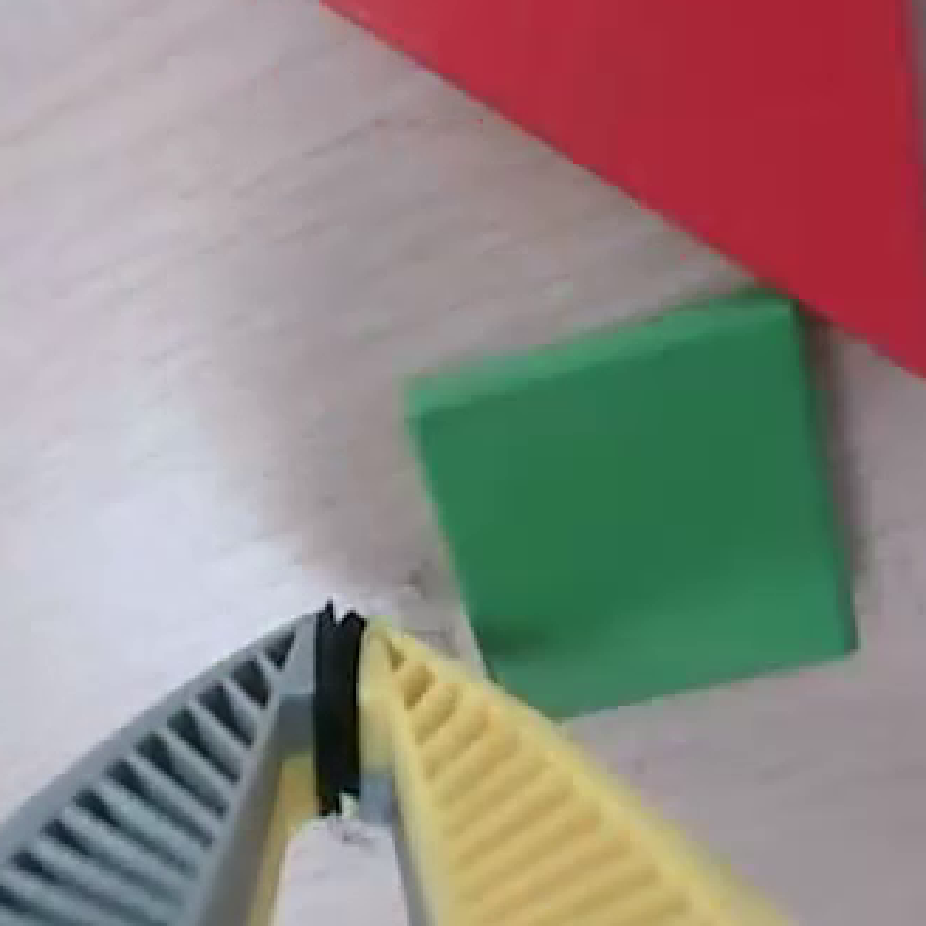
Operator: Viewed upside down, would the green square look lower in the photo than the red triangle? Format: JSON
Robot: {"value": "no"}
Operator: In top-left-origin pixel coordinates, is the y of the green square minus the y of the red triangle negative or positive? Format: JSON
Robot: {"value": "positive"}
